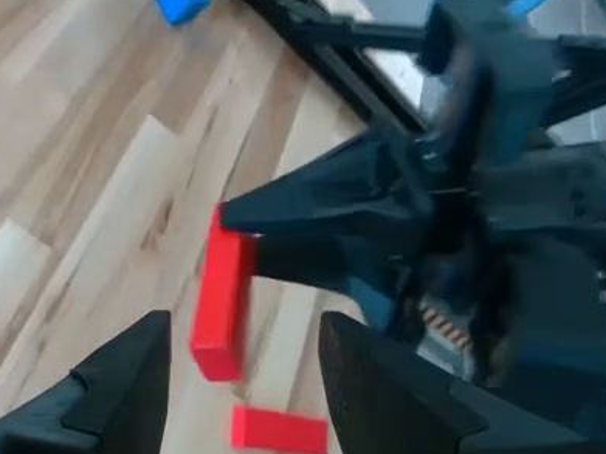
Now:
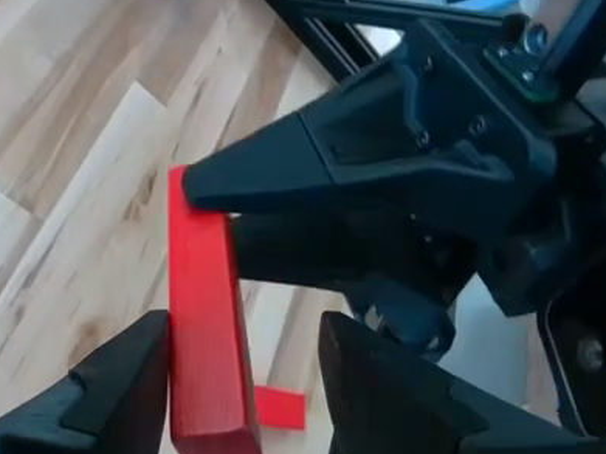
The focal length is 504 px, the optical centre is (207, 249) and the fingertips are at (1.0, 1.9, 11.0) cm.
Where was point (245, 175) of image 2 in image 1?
[263, 209]
